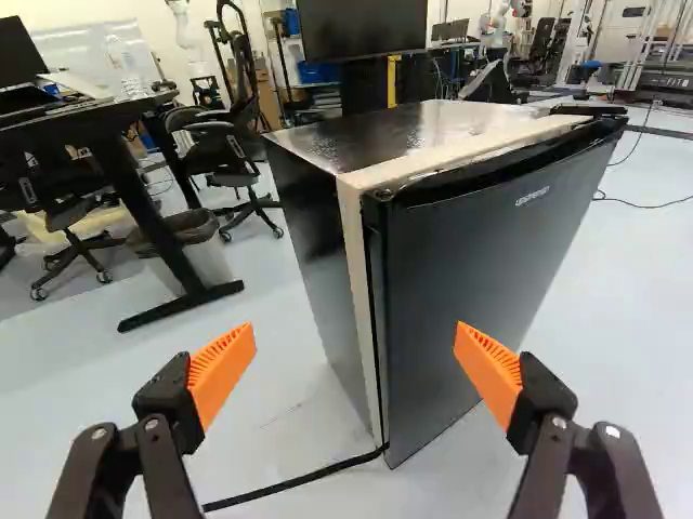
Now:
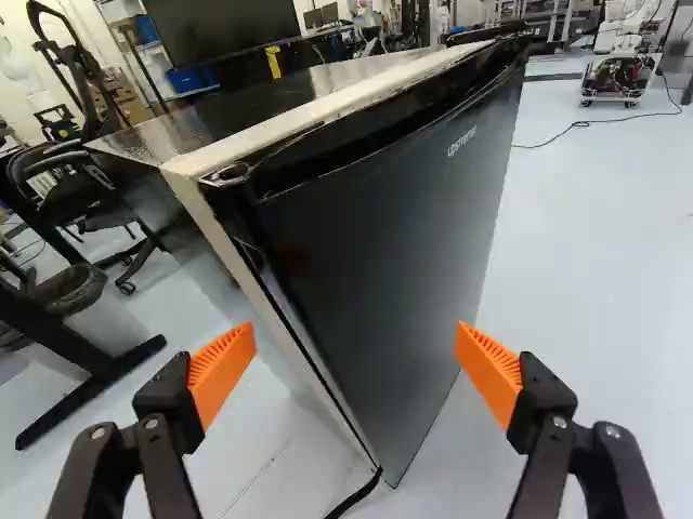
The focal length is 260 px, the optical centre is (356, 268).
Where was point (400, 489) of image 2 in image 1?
[397, 471]
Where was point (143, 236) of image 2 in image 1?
[247, 199]
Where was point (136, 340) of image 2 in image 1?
[222, 279]
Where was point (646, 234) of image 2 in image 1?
out of view
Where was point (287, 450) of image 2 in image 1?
[312, 404]
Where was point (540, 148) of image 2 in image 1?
[649, 210]
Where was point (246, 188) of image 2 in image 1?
[388, 204]
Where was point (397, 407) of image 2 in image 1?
[419, 390]
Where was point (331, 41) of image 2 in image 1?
[453, 55]
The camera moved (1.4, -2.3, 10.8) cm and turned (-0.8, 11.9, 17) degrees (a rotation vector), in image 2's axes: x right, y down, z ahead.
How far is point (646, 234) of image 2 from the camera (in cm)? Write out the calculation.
In image 1: out of view, so can't triangulate
Depth by eye ≈ 108.3 cm
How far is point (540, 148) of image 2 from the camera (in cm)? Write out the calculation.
In image 1: (649, 210)
Lens distortion: too large to triangulate
Depth by eye ≈ 184.0 cm
